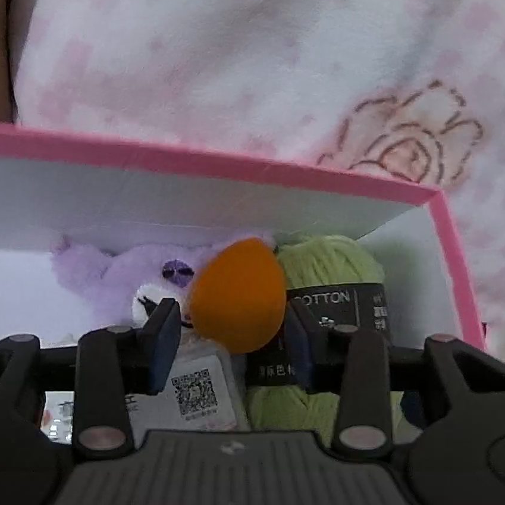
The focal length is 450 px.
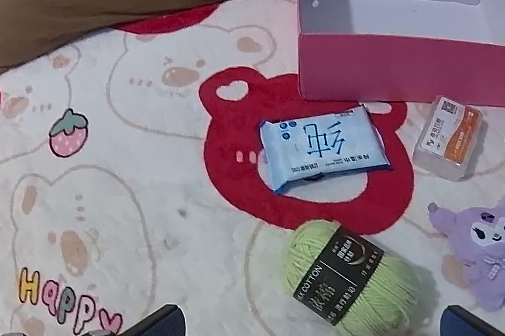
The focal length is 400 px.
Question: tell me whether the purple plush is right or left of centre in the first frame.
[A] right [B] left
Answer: [B] left

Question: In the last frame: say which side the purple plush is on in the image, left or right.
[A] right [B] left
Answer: [A] right

